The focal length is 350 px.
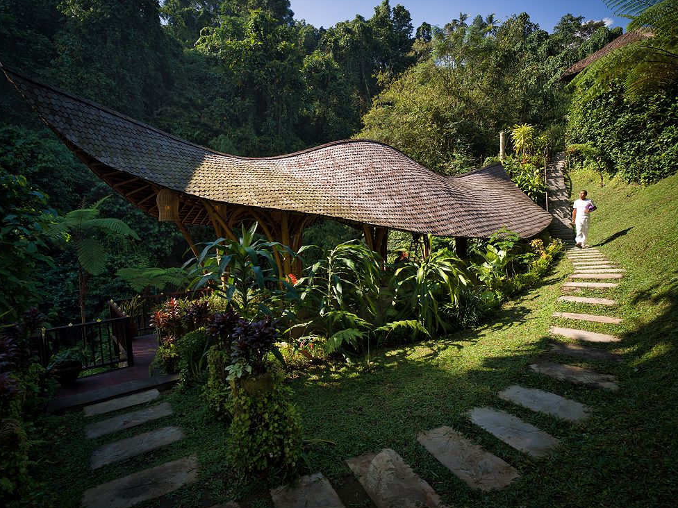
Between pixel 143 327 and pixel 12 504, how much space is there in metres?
6.85

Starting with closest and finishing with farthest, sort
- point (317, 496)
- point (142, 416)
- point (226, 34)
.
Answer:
point (317, 496) → point (142, 416) → point (226, 34)

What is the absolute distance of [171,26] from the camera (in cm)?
2424

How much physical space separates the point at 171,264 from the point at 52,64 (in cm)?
984

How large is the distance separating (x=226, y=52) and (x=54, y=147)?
11462 millimetres

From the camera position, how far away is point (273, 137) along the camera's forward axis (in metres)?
21.2

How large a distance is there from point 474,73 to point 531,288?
16.6 meters

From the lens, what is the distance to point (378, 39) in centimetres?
3095

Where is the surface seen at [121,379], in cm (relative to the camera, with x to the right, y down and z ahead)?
(-322, 186, 517)

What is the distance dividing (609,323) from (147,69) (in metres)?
21.8

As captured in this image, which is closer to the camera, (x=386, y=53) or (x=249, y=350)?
(x=249, y=350)

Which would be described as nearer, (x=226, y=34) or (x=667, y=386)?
(x=667, y=386)

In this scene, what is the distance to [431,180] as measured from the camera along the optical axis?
817cm

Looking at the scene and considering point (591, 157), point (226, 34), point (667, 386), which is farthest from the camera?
point (226, 34)

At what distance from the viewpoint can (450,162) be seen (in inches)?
754

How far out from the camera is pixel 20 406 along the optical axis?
3.26m

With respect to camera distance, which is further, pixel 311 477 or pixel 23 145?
pixel 23 145

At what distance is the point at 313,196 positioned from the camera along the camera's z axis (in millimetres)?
6553

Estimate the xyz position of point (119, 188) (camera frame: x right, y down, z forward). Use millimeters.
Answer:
(-4743, -1418, 7550)

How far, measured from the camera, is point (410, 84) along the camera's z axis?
2027 centimetres

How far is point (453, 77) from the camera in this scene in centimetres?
1910

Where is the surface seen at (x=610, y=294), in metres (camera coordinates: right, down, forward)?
(4.12, 0.62, 5.26)

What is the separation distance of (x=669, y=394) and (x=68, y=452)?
5.25 meters
